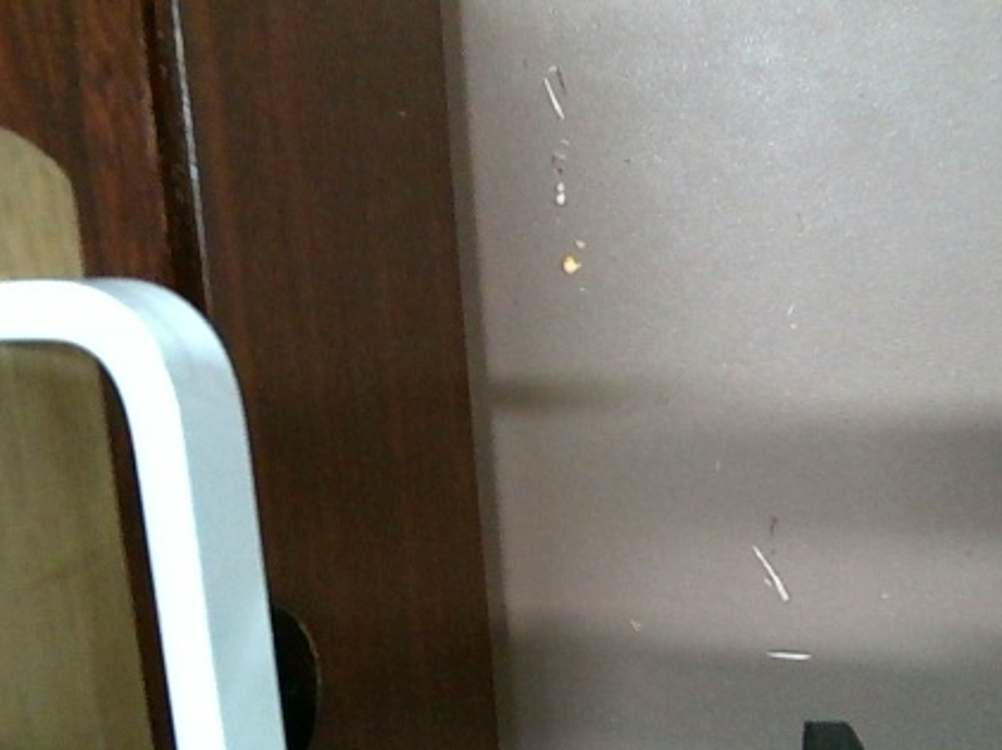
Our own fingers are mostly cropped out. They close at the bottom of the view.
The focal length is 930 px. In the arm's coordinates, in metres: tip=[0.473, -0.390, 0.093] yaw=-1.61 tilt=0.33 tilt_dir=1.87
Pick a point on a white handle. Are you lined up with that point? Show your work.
White handle: at (163, 355)
Spot straight below the gripper: (665, 548)
Gap right in the picture ~ -0.029 m
Gap up in the picture ~ 0.076 m
Picture right, in the arm's axes = (cos(yaw), sin(yaw)) = (cos(-1.61), sin(-1.61)) = (-0.039, -0.999)
Picture up, in the arm's axes = (-sin(yaw), cos(yaw)) = (0.999, -0.039)
Move = gap right * picture right + gap up * picture up = -0.029 * (-0.039, -0.999) + 0.076 * (0.999, -0.039) = (0.077, 0.026) m
Target = tip + move = (0.473, -0.390) + (0.077, 0.026) = (0.550, -0.364) m
Distance to move = sqrt(0.077**2 + 0.026**2) = 0.081 m
Lined up (within 0.02 m)? 0.081 >= 0.02, so no
